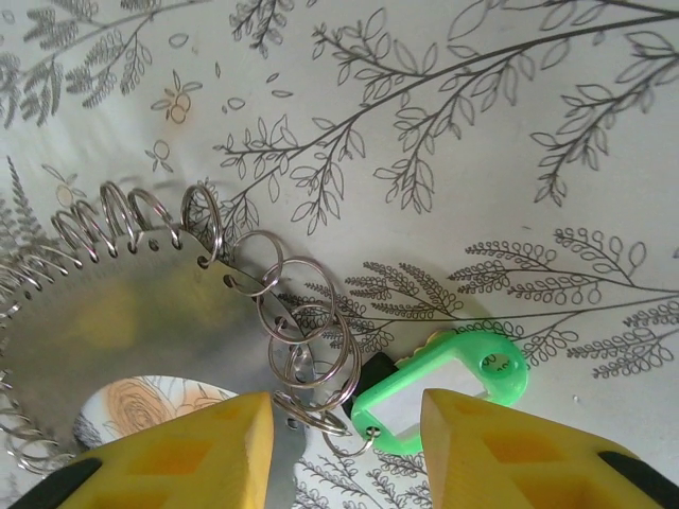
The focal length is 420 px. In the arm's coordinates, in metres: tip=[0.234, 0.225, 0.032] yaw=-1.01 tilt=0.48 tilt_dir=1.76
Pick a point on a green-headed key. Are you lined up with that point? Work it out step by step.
Green-headed key: at (410, 402)
Spot straight below the gripper: (371, 380)
Gap right in the image ≈ 0.010 m
Gap up in the image ≈ -0.007 m
Image right, in the arm's axes = (cos(yaw), sin(yaw)) = (cos(-1.01), sin(-1.01)) = (0.532, -0.847)
Image up, in the arm's axes = (-sin(yaw), cos(yaw)) = (0.847, 0.532)
Move = gap right × image right + gap up × image up = 0.010 × (0.532, -0.847) + (-0.007) × (0.847, 0.532) = (-0.001, -0.012) m
Target = tip + move = (0.234, 0.225) + (-0.001, -0.012) = (0.233, 0.213) m
Length of the move = √((-0.001)² + (-0.012)²) = 0.012 m
Lined up (within 0.02 m)? 0.012 < 0.02, so yes
